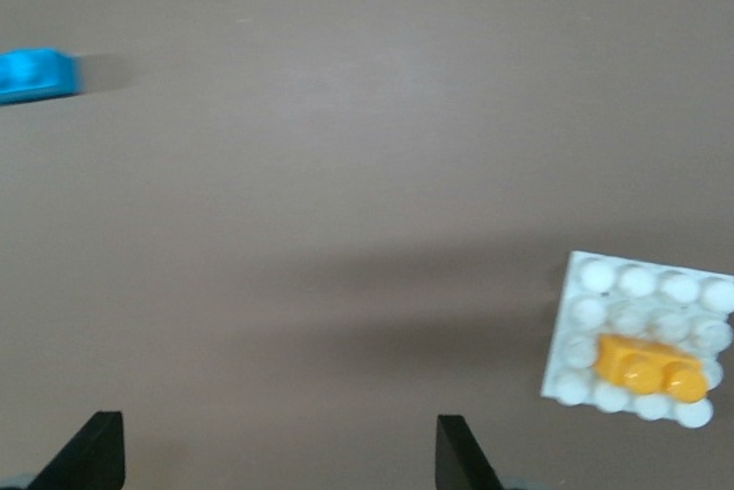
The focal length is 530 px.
my fingertips and the yellow block, less than 19 cm apart? Yes or no? -> no
What forward advance puts the fingertips level with the blue brick? Tell me briefly. -> Around 27.9 cm forward.
Tell me if the blue brick is further right than the fingers. Yes or no? -> no
How should the TCP move vertically in its camera image, up or down, to point straight at the blue brick? Tell me briefly. -> In the picture, up.
